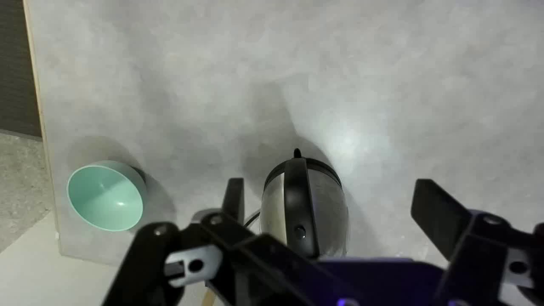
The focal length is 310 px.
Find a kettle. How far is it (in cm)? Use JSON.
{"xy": [327, 208], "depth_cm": 48.5}
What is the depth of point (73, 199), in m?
0.639
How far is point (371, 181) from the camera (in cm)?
62.5
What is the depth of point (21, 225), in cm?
207.4
